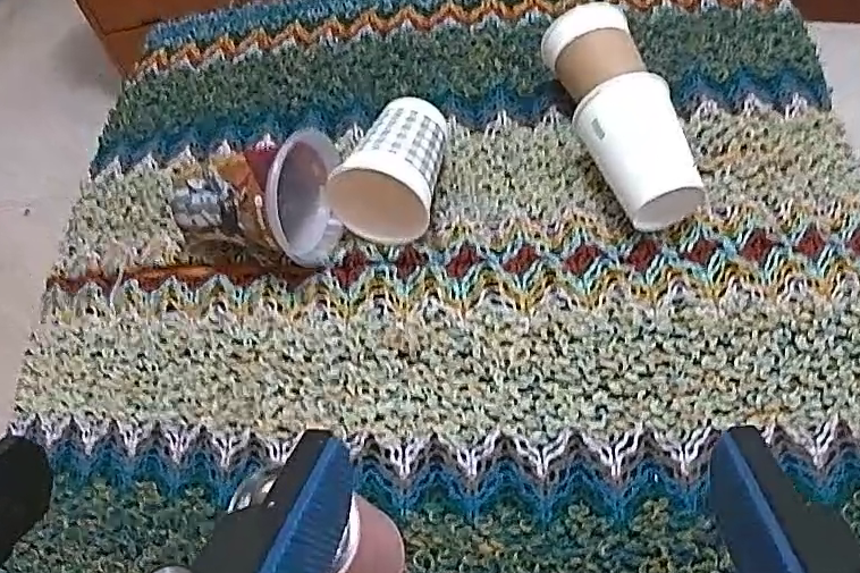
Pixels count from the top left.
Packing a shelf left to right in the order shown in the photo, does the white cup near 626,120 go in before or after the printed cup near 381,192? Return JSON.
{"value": "after"}

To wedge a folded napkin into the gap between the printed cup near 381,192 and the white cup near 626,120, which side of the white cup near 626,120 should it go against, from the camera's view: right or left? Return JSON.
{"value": "left"}

